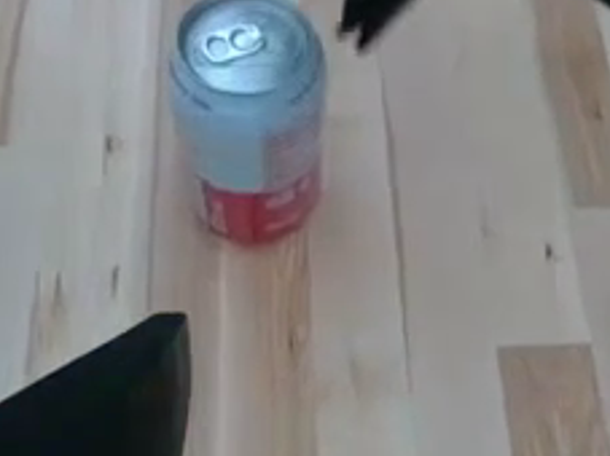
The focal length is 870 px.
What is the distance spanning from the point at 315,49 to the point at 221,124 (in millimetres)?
47

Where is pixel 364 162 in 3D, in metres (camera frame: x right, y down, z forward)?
(0.032, -0.035, 0.457)

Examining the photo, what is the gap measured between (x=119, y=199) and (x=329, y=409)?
0.148m

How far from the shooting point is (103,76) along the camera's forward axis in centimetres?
47.6

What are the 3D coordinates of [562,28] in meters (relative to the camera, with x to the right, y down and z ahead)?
(0.154, -0.119, 0.508)

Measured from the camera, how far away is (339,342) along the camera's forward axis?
408 mm

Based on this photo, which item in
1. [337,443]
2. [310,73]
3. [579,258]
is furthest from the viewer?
[579,258]

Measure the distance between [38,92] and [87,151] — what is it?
4.8cm

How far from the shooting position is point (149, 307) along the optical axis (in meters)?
0.413

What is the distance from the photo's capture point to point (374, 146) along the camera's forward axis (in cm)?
46.2

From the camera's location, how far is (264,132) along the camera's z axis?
1.105 feet

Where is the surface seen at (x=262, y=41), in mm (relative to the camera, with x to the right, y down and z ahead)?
(-16, -71, 329)

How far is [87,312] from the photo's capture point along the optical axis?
41.1 cm

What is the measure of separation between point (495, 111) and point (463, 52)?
4.4 centimetres

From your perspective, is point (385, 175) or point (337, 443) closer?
point (337, 443)

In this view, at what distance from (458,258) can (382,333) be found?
0.185 feet

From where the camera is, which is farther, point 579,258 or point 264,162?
point 579,258

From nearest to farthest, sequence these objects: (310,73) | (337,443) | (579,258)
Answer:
(310,73), (337,443), (579,258)

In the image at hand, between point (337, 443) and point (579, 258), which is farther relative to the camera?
point (579, 258)

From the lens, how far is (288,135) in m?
0.346

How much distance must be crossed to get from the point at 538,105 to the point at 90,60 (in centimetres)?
24.9

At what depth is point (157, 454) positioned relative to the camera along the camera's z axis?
0.094m

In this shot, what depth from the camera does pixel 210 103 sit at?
330 millimetres
